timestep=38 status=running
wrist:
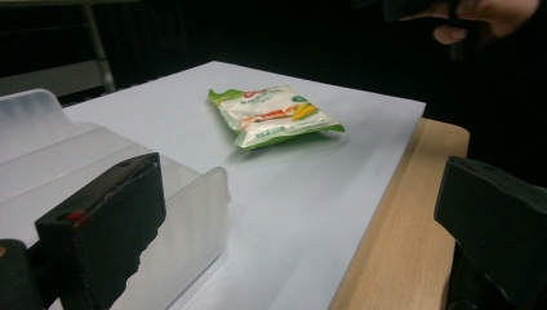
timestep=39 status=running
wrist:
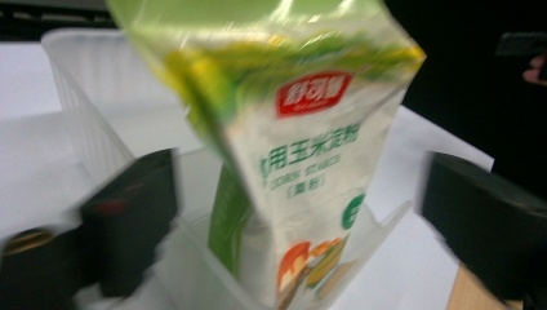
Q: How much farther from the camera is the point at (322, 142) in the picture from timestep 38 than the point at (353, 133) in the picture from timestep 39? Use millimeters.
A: 239 millimeters
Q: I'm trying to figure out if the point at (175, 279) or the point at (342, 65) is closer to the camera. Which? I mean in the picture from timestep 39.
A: The point at (342, 65)
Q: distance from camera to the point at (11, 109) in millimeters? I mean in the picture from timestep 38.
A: 259 millimeters
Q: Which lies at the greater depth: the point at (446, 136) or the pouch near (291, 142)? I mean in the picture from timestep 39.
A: The point at (446, 136)
